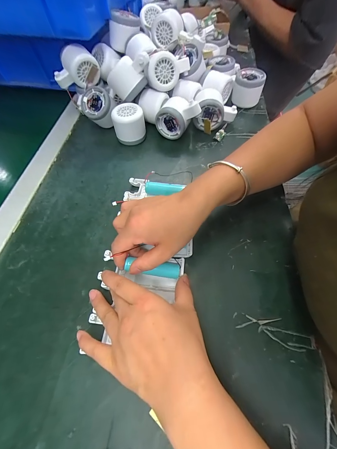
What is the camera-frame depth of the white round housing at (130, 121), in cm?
38.0
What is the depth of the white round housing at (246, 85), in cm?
42.9
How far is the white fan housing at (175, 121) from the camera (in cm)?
37.9
